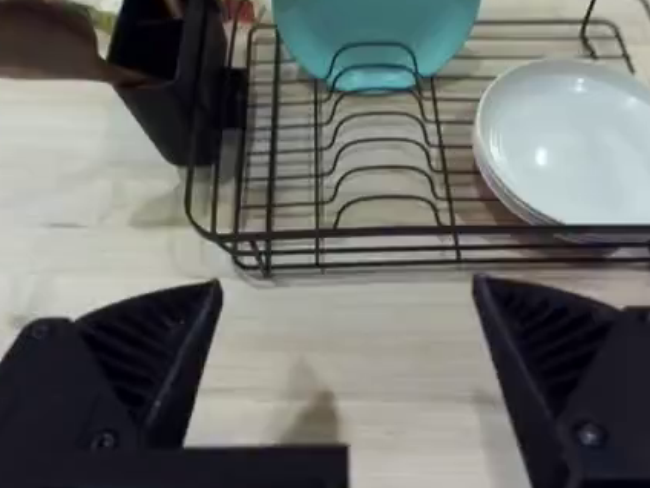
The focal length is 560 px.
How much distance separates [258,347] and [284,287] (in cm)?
5.1

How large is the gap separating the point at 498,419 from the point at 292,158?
272 mm

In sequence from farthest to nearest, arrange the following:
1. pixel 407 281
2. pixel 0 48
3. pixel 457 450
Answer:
pixel 407 281, pixel 457 450, pixel 0 48

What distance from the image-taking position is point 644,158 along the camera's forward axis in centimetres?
44.0

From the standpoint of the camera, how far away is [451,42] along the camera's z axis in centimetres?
49.9

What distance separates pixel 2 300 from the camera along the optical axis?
0.443 metres

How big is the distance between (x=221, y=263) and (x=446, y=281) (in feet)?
0.591

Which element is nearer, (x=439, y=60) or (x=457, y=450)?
(x=457, y=450)

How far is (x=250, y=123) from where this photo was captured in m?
0.518

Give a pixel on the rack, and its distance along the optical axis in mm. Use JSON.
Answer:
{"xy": [456, 198], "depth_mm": 473}

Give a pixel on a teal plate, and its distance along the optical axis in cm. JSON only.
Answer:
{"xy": [371, 16], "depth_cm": 50.1}

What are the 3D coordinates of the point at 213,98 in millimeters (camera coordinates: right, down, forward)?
(-89, -116, 450)

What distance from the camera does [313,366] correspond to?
41.4 cm

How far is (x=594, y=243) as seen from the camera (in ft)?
1.406

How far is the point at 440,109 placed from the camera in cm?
52.2

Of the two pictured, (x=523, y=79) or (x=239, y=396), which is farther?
(x=523, y=79)

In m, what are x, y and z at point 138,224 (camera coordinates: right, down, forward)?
(-0.155, -0.016, 0.472)

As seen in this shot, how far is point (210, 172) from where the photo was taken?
1.620 ft

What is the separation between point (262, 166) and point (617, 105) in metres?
0.307
